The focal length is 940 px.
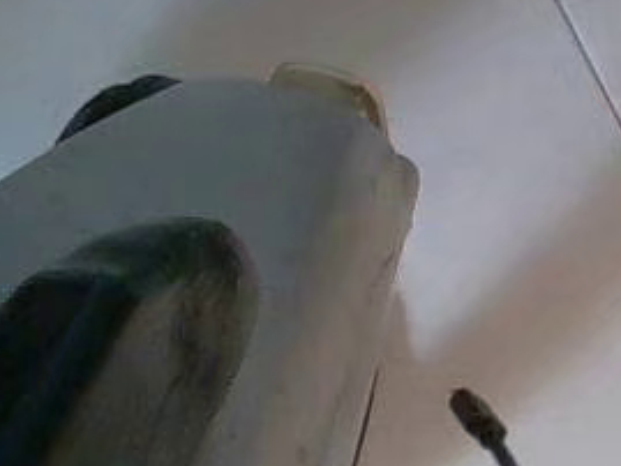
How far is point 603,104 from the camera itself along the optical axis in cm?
53.3

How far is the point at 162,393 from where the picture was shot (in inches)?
3.43

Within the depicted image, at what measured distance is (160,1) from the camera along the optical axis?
558 millimetres

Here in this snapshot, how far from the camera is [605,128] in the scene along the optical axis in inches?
21.02

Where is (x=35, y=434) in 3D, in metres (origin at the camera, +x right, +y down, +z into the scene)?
(-0.018, 0.014, 0.068)

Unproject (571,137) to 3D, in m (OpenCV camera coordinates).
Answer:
(0.154, -0.057, 0.538)

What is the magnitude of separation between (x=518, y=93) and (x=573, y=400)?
0.192 metres

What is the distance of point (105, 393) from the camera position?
7.5cm

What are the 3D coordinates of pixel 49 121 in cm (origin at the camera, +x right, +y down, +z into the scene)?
(-14.7, -6.5, 57.1)

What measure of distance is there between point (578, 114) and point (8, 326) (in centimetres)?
49.8

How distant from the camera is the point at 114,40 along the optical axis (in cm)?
56.3

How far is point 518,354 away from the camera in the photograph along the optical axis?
1.843ft

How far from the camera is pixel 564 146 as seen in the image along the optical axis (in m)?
0.540

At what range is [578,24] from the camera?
52.9cm
